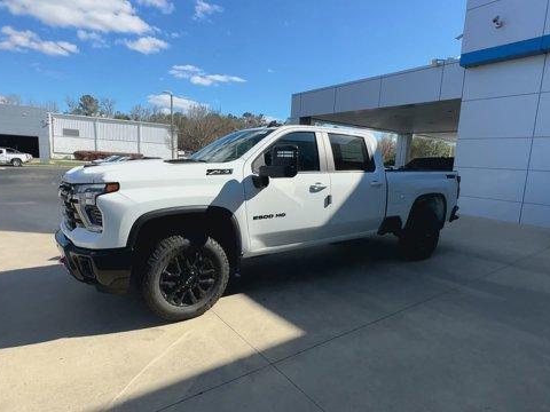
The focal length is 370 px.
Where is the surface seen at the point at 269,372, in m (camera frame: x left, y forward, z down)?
(0.04, 2.94, 1.33)

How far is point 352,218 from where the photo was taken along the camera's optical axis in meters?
4.97

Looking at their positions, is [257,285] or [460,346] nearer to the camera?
[460,346]

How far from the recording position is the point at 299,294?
4.54 m

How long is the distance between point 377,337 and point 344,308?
27.0 inches

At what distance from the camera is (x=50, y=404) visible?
8.30 feet

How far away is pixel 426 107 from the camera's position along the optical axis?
626 inches

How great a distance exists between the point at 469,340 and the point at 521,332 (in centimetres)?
67

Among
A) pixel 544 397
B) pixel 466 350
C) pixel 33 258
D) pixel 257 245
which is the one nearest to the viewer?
pixel 544 397

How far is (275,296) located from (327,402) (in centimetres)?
192

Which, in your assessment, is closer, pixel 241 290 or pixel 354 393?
pixel 354 393

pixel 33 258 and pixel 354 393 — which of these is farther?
pixel 33 258

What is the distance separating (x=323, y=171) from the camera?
15.3ft

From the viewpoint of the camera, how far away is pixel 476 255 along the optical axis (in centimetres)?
660

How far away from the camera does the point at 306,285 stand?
487 cm

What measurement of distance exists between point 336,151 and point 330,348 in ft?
8.38

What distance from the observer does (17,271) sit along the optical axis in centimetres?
521

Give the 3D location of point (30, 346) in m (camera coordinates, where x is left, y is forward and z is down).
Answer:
(2.16, 3.27, 1.24)

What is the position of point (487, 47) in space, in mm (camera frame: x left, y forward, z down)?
(-6280, 10824, -4682)

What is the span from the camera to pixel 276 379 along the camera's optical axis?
286 centimetres

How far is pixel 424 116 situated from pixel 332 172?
54.4 ft

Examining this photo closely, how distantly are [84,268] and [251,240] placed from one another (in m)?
1.65

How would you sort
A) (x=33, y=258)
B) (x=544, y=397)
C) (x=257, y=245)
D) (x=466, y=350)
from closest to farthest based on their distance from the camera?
(x=544, y=397), (x=466, y=350), (x=257, y=245), (x=33, y=258)
